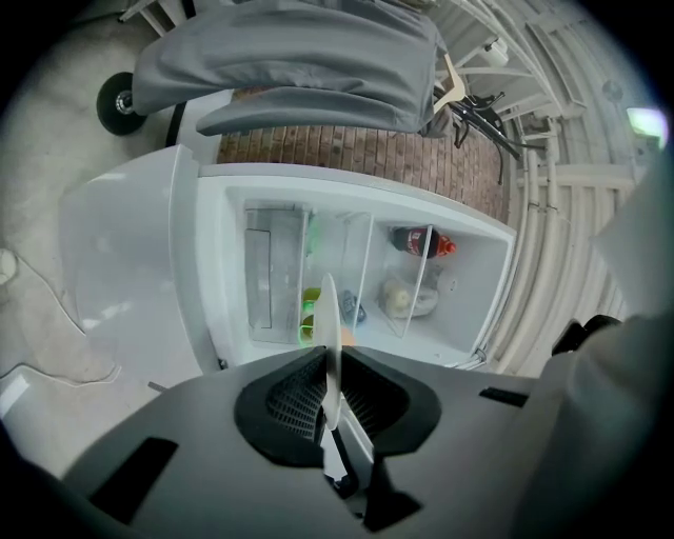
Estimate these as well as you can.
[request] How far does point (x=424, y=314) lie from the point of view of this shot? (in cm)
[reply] The camera is 61.9 cm from point (x=424, y=314).
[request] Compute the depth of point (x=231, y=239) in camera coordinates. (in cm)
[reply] Approximately 28.1 cm.
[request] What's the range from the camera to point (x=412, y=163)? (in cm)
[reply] Depth: 79.0 cm.
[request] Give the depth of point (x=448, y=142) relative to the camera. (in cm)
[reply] I'd estimate 77.1 cm.
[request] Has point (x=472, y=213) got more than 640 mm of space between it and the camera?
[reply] No.
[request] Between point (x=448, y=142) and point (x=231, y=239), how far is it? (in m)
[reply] 1.331 m
